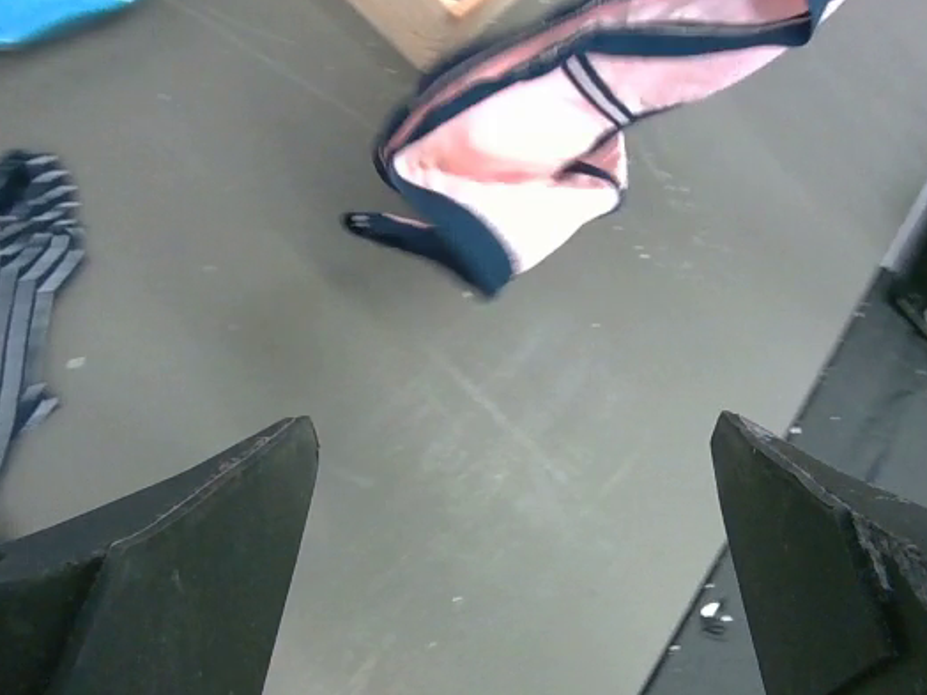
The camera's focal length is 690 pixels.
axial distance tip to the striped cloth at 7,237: 11 centimetres
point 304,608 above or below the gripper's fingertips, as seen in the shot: Below
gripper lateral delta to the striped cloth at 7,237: Left: 19 centimetres
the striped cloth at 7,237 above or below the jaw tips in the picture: Above
